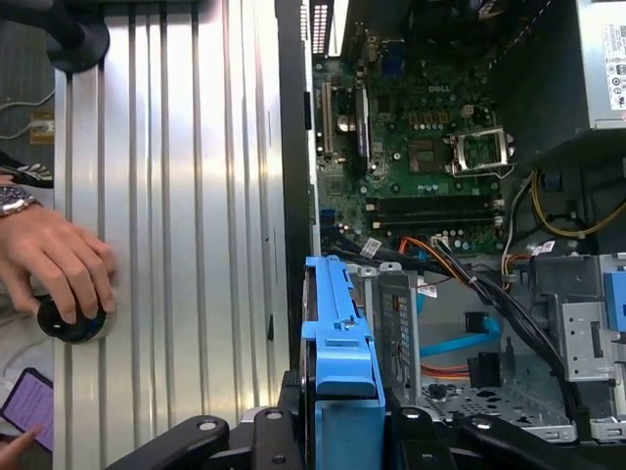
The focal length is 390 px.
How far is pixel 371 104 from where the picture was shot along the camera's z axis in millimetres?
466

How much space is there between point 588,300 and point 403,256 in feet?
0.51

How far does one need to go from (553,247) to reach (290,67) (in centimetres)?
29.6

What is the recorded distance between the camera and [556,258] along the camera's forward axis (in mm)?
353

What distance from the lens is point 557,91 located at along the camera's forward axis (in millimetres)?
359

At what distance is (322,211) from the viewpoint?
445mm

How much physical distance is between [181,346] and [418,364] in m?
0.28

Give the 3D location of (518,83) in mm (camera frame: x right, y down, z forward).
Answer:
(230, -172, 424)

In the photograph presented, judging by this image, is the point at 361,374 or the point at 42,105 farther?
the point at 42,105

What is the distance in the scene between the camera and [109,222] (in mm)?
469

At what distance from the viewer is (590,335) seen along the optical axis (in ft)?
0.99

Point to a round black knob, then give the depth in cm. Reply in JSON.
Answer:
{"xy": [76, 331], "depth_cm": 41.5}

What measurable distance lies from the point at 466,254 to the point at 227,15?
424mm

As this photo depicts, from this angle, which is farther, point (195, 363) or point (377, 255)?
point (195, 363)

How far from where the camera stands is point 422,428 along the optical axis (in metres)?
0.11

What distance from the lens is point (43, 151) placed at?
4.339ft

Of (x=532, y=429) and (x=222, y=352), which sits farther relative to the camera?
(x=222, y=352)

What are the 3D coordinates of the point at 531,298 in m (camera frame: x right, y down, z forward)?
(0.218, 0.058, 0.380)

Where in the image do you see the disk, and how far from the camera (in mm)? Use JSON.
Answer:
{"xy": [340, 362], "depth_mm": 120}
